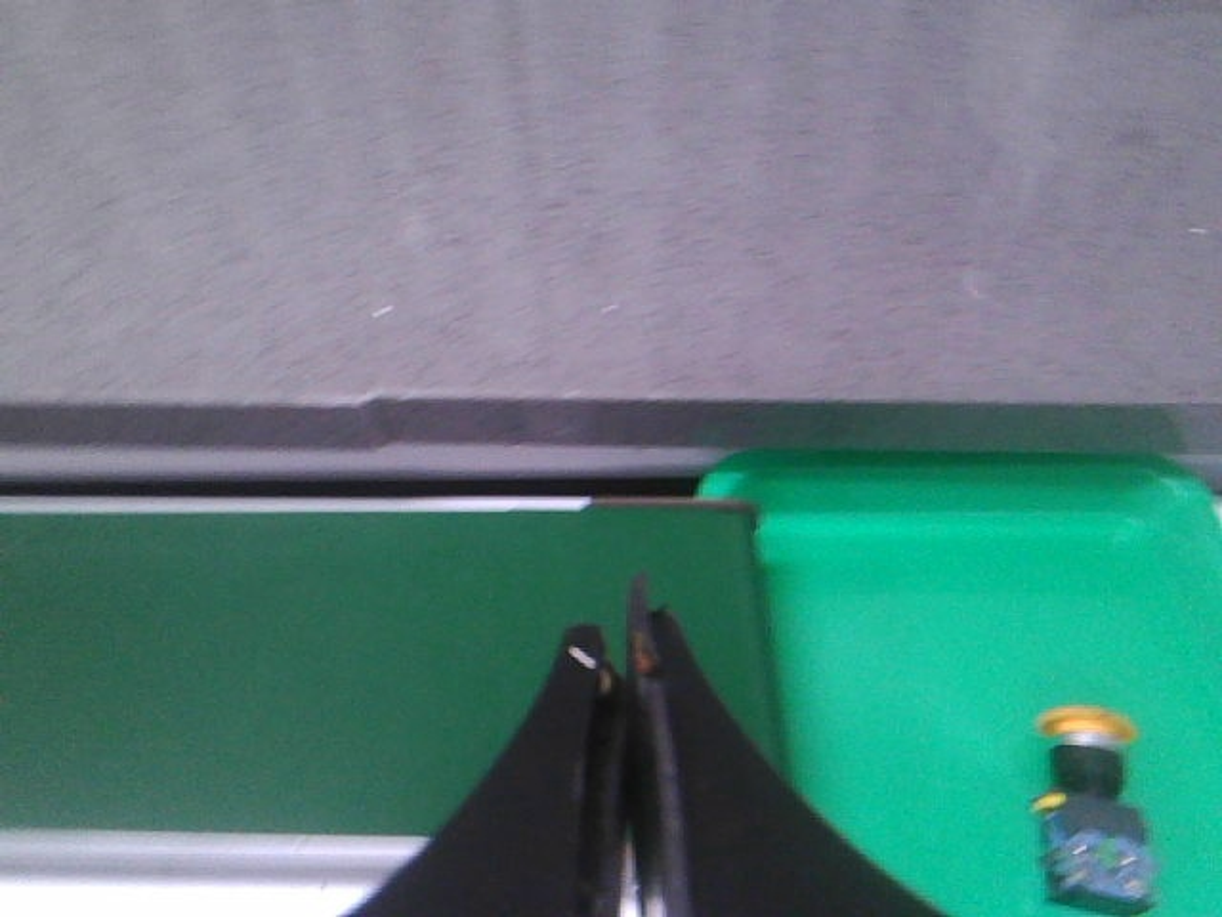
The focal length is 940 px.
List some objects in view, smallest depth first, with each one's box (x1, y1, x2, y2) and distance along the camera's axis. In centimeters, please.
dark green board: [0, 504, 777, 835]; 37.9 cm
green plastic tray: [701, 453, 1222, 917]; 47.4 cm

